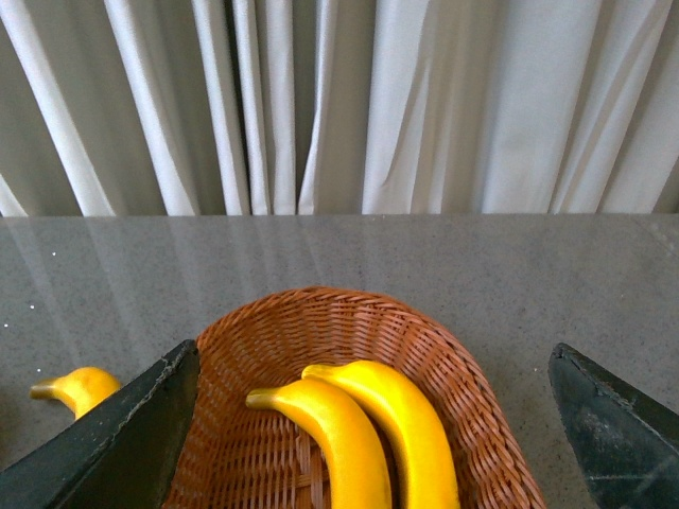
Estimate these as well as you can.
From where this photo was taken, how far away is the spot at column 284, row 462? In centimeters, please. Around 31.1 centimeters.
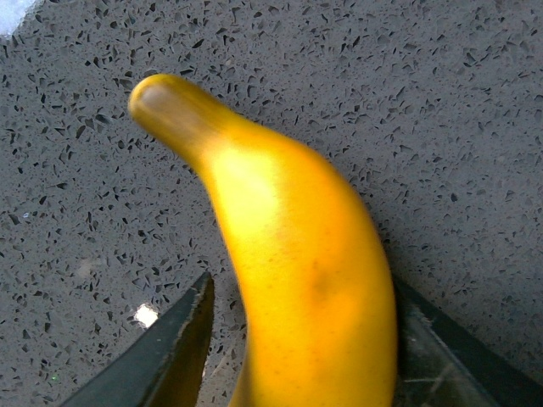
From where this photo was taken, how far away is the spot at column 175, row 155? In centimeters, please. Around 10.1 centimeters.
